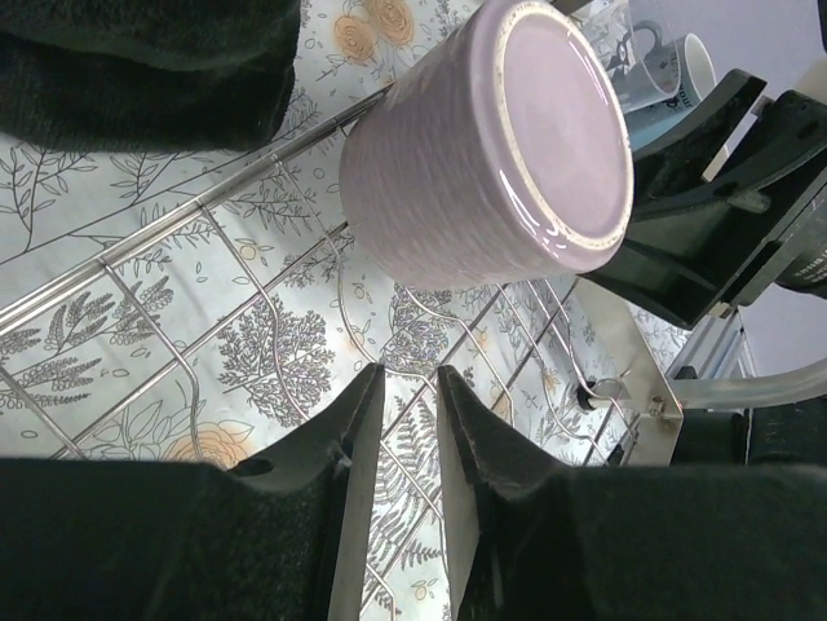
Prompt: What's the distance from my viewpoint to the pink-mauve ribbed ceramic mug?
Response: 15.3 cm

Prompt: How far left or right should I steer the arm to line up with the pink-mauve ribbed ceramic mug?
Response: right 2.5 cm

